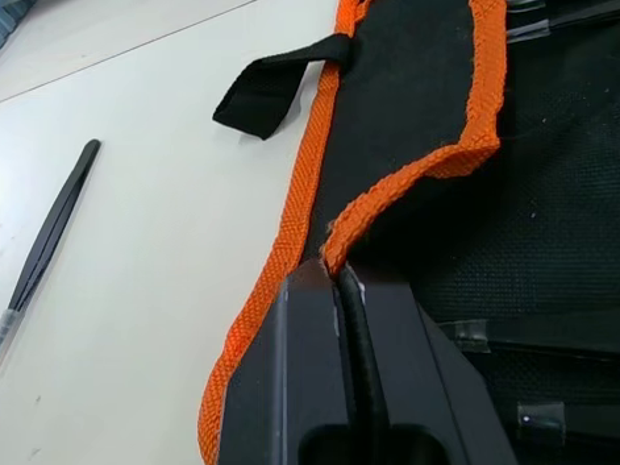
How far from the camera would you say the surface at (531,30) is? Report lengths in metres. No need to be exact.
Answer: Looks like 0.14 metres.
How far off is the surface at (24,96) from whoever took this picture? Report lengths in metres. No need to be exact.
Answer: Depth: 0.36 metres.
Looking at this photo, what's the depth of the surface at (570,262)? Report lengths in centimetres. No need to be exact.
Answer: Somewhere near 10 centimetres.
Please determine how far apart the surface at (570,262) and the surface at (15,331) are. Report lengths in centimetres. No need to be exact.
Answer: Roughly 18 centimetres in a straight line.
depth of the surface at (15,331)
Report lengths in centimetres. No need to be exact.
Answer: Roughly 18 centimetres from the viewpoint.
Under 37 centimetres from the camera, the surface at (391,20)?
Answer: Yes.
